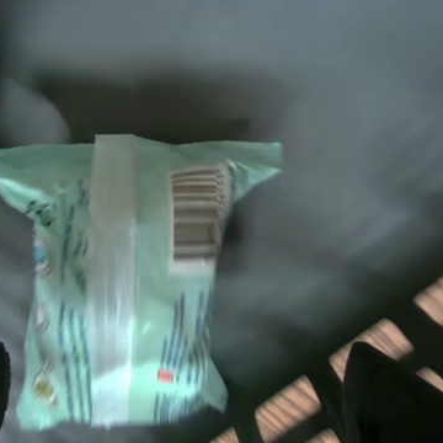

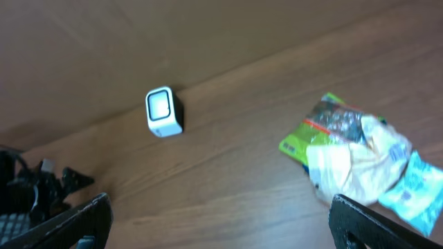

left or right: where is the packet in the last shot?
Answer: right
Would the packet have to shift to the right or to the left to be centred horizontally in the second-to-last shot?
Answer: right
